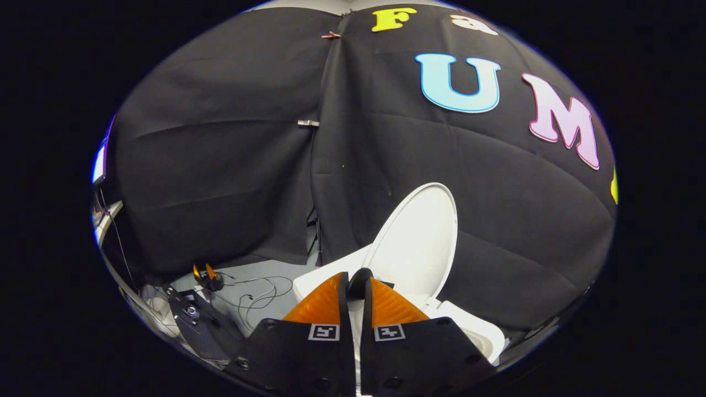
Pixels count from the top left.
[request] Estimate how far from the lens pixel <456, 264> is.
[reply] Estimated at 61.4 cm.
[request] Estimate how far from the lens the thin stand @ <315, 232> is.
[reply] Estimated at 116.5 cm.
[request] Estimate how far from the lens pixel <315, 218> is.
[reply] Estimated at 115.5 cm.
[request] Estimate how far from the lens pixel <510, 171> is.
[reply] Estimated at 40.3 cm.
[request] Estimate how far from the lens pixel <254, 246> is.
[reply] Estimated at 96.7 cm.
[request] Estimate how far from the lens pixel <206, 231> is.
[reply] Estimated at 67.8 cm.
